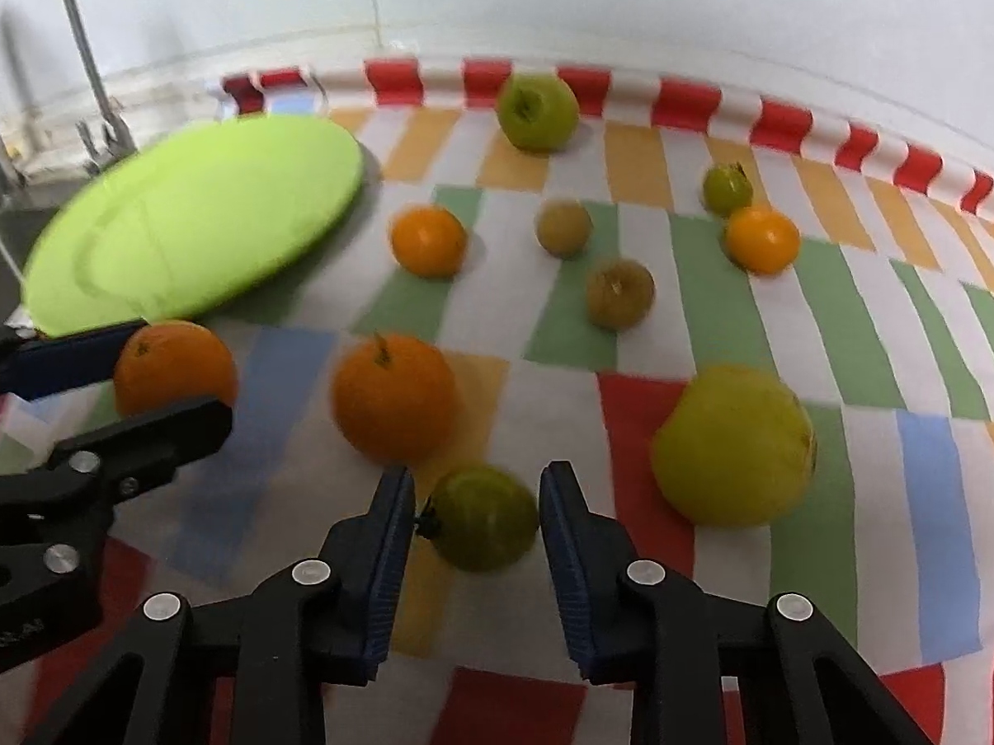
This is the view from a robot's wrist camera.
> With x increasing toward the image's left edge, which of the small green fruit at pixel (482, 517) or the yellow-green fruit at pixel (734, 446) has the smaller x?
the yellow-green fruit
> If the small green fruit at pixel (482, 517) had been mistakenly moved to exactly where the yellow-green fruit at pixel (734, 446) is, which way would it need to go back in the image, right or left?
left
